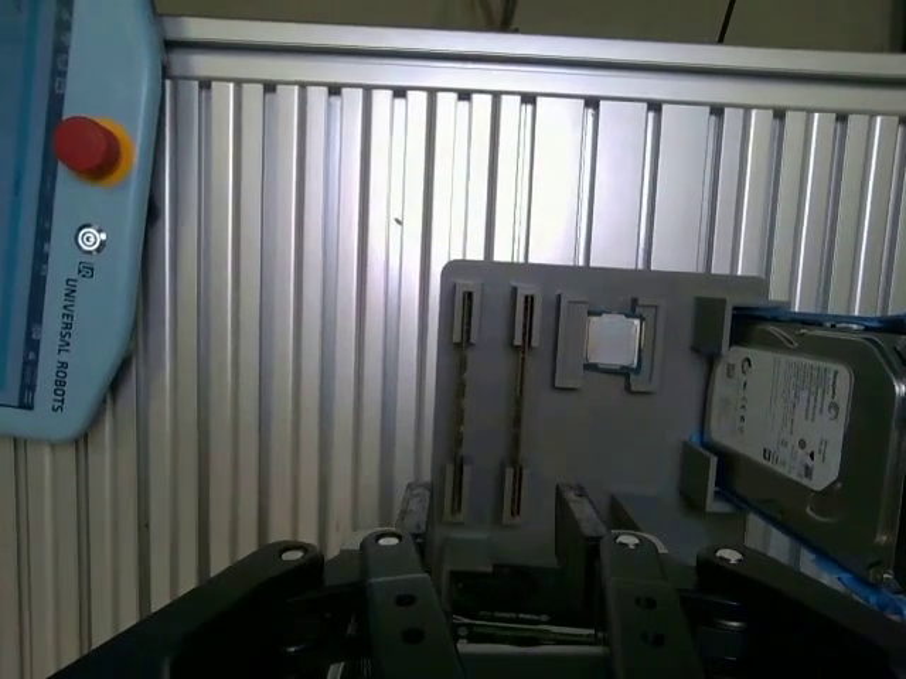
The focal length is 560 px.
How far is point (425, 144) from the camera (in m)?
0.34
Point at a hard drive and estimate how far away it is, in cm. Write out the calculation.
Position in the image: (807, 396)
Edges: (804, 323), (804, 542)
Apparent size = 542 - 323 = 219 px
Physical size ≈ 10.2 cm
Distance = focal length × physical size / apparent size = 560 × 10.2 / 219 = 26.1 cm
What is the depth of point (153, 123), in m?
0.31
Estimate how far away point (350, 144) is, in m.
0.34
